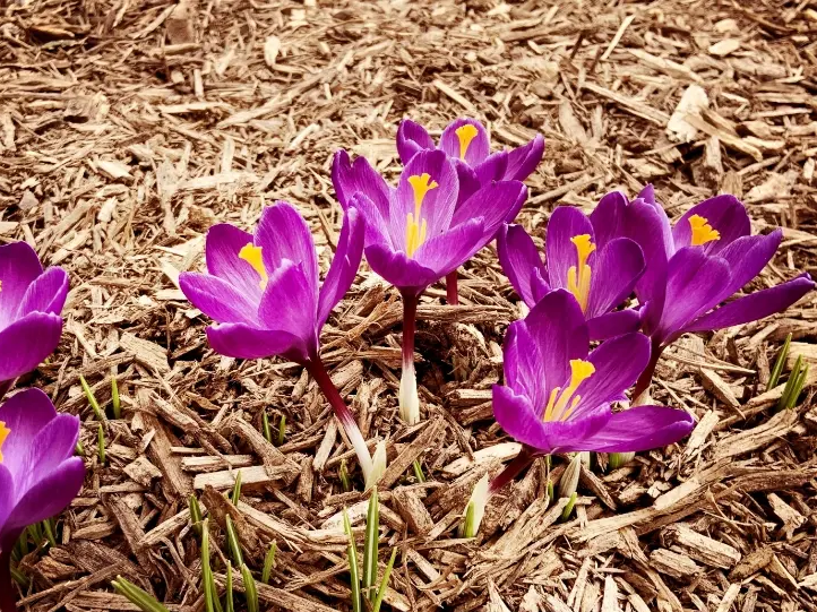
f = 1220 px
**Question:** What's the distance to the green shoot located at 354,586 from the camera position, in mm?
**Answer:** 337

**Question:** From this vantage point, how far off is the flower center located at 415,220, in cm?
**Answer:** 37.7

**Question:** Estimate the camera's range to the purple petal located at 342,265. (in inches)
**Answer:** 13.3

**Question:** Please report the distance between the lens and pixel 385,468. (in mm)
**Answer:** 384

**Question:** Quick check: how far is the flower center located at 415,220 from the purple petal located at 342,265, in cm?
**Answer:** 4.9

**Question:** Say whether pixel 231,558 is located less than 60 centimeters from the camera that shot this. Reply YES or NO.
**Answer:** YES

